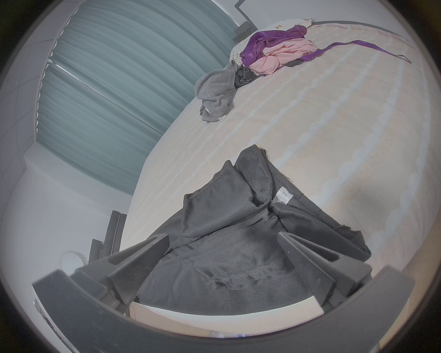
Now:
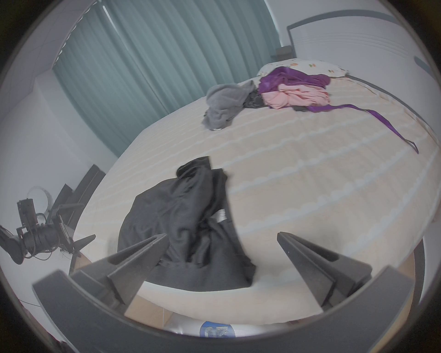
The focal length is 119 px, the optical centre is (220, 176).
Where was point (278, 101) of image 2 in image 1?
[269, 65]
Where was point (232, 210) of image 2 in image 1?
[293, 183]
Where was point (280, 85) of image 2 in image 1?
[264, 50]
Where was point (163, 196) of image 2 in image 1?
[197, 206]
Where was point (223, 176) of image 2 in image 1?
[261, 151]
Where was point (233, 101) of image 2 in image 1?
[225, 85]
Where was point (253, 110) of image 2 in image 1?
[247, 85]
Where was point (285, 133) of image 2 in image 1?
[297, 87]
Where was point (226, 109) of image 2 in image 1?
[221, 94]
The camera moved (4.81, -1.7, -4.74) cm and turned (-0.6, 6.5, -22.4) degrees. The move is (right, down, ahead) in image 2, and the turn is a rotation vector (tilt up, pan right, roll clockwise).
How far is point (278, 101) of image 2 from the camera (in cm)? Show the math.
Match in image 1: (269, 65)
Lens distortion: too large to triangulate
Depth by eye ~ 34.2 cm
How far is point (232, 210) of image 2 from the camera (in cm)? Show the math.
Match in image 1: (293, 183)
Lens distortion: too large to triangulate
Depth by eye ~ 19.3 cm
